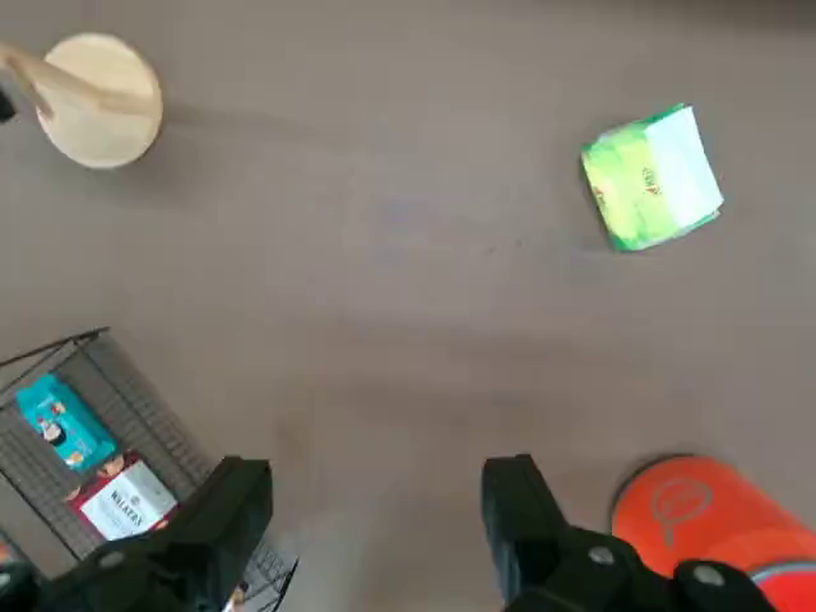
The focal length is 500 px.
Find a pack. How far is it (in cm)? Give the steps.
Location: (650, 180)
Endpoints: (631, 123), (674, 238)
Span in the image = √((674 - 631)² + (238 - 123)²) = 123 px
Real span ≈ 12.9 cm
Depth = focal length × real span / span in the image = 500 × 12.9 / 123 = 52.4 cm
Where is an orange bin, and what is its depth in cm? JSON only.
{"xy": [713, 522], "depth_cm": 48.1}
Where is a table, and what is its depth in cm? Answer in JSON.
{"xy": [381, 281], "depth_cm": 60.2}
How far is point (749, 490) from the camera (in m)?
0.52
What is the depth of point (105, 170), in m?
0.60
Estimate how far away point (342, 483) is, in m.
0.64
